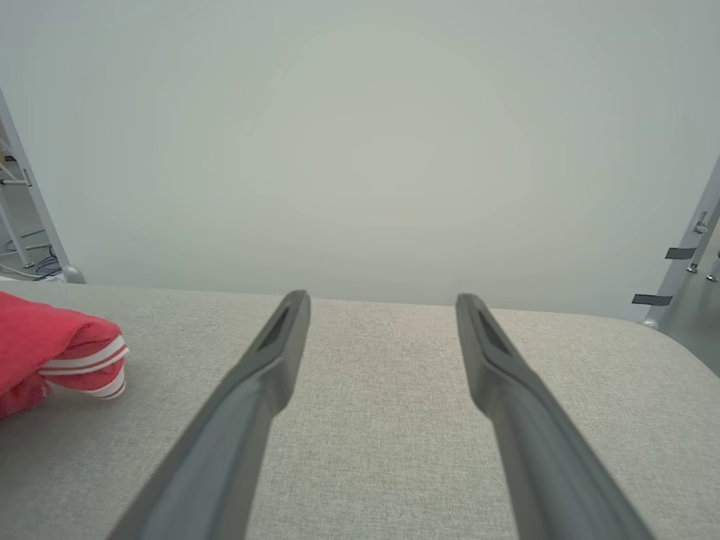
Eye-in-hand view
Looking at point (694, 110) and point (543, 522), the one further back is point (694, 110).
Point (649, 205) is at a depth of five hundred sixty-seven millimetres.
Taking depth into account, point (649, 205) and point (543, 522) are six hundred eighty-four millimetres apart.
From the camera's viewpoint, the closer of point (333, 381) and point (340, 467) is point (340, 467).
